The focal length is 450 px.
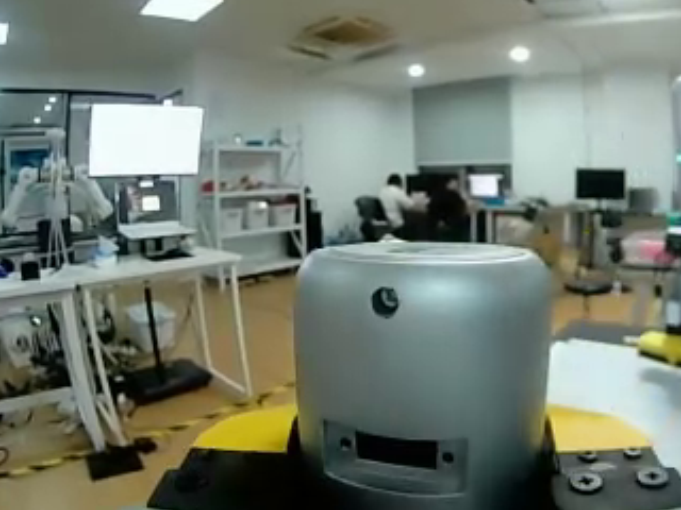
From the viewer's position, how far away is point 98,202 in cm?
263.7

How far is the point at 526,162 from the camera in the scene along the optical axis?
16.018 feet

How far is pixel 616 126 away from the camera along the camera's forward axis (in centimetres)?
411.5

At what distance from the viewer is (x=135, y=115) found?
199.7cm

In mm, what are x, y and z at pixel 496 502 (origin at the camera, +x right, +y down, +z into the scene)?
(26, 46, 69)

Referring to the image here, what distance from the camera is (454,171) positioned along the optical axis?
5528mm

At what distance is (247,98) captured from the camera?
4.928 metres

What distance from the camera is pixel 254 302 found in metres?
4.027

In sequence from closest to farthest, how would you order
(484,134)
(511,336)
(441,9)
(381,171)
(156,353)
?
(511,336)
(156,353)
(441,9)
(484,134)
(381,171)

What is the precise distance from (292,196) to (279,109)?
105.4cm

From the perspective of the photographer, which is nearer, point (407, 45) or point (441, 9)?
point (441, 9)

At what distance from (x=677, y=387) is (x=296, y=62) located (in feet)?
17.714

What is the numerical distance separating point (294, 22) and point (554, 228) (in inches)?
133.56

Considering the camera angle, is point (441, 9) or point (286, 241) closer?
point (441, 9)

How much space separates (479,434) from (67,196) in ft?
10.155

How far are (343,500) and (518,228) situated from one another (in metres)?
3.974

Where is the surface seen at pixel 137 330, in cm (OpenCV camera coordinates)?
(-132.4, 49.7, 268.2)

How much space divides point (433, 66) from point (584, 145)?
2007 mm

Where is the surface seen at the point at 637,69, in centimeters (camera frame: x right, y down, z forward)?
(317.8, -203.0, 383.1)

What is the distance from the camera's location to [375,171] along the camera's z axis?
19.480 feet

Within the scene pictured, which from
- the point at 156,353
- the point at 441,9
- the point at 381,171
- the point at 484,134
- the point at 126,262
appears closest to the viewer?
the point at 126,262

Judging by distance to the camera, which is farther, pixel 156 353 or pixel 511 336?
pixel 156 353

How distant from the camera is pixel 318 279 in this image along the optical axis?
80 millimetres
